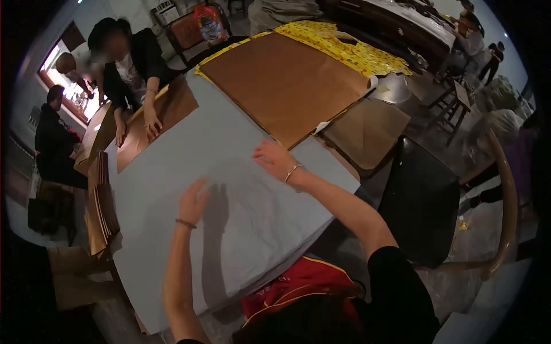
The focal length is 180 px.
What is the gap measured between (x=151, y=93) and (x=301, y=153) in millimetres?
670

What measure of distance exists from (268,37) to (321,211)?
95.8cm

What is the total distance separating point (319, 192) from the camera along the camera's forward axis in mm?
353

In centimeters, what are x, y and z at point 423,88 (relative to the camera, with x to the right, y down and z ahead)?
(78.8, -44.9, 60.0)

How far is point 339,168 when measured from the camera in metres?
0.48

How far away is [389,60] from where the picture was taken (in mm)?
662

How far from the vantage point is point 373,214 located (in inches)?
11.30

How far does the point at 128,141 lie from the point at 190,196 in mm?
648

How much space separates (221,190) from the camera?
486 mm

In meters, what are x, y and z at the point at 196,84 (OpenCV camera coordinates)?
(-0.366, -0.409, 0.686)

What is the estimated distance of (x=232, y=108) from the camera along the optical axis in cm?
58.6

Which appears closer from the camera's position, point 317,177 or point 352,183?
point 317,177

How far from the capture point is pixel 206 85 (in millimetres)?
667

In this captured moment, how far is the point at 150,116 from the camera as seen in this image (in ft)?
1.92

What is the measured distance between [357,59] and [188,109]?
0.80 metres

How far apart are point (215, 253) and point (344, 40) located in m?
1.84

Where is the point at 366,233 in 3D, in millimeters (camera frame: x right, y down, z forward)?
(168, 112, 281)

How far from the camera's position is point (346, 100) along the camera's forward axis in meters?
0.56

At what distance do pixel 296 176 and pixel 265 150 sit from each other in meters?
0.10
